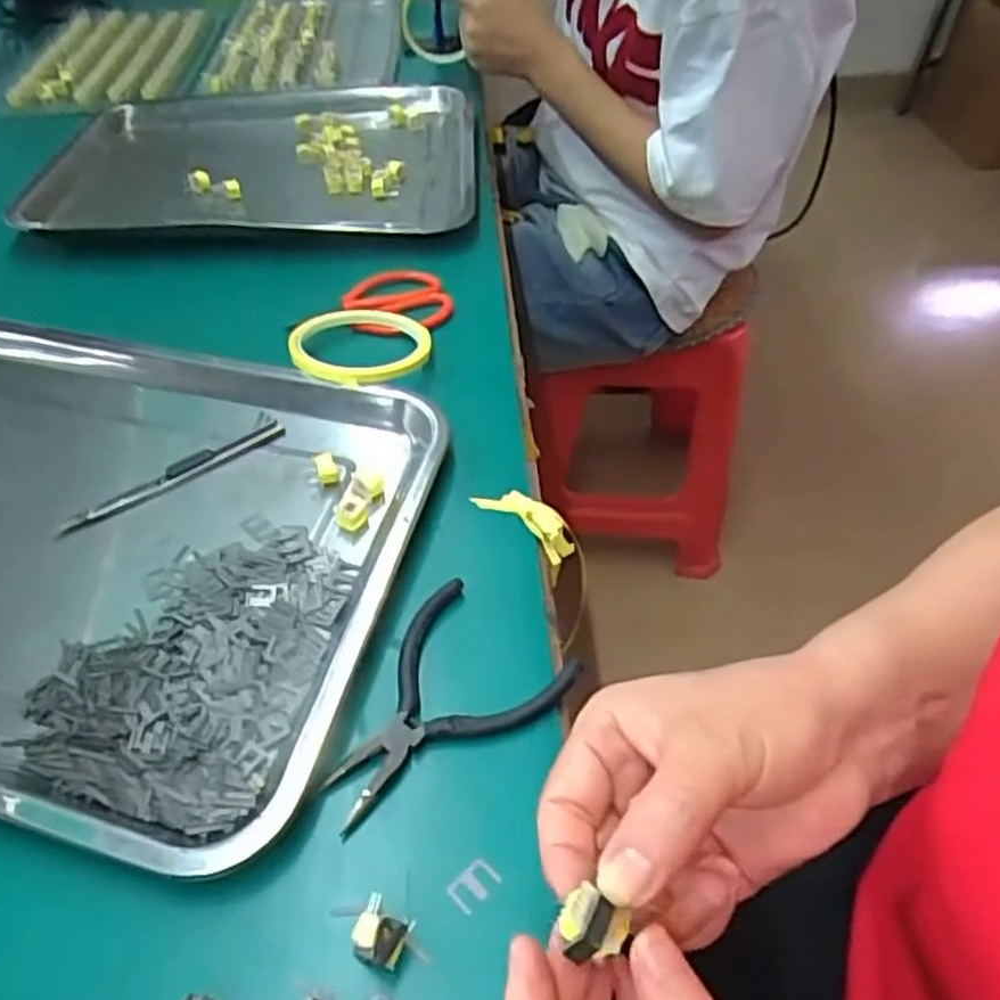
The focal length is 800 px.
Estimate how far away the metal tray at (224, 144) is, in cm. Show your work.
Edges: (17, 197), (477, 194)
Real size parallel to the image plane: about 42.2 cm
Apparent size = sqrt((477 - 17)^2 + (197 - 194)^2) = 460 px
Depth = focal length * real size / apparent size = 800 * 42.2 / 460 = 73.4 cm
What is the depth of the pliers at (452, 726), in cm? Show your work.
Edges: (463, 583), (321, 791)
Real size parallel to the image plane: about 11.0 cm
Apparent size = sqrt((463 - 321)^2 + (791 - 583)^2) = 252 px
Depth = focal length * real size / apparent size = 800 * 11.0 / 252 = 34.9 cm
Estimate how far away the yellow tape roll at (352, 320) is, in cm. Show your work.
Edges: (287, 347), (431, 347)
Real size parallel to the image plane: about 9.4 cm
Apparent size = 431 - 287 = 144 px
Depth = focal length * real size / apparent size = 800 * 9.4 / 144 = 52.2 cm
